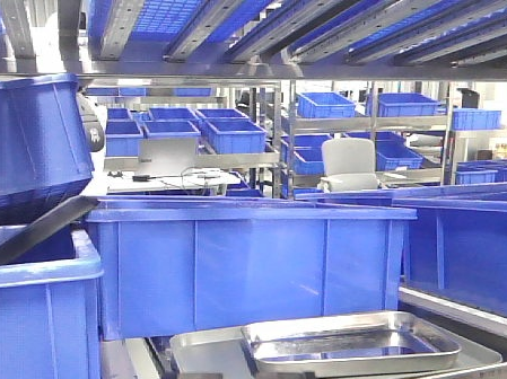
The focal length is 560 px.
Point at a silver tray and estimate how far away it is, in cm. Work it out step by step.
Pixel: (366, 343)
Endpoints: (247, 350), (452, 339)
Span in pixels = √((452 − 247)² + (350 − 339)²) = 205 px
True span ≈ 25.0 cm
Distance = focal length × true span ÷ span in pixels = 560 × 25.0 ÷ 205 = 68.3 cm
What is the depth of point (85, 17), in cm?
109.0
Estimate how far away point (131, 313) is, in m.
0.760
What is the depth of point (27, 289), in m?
0.450
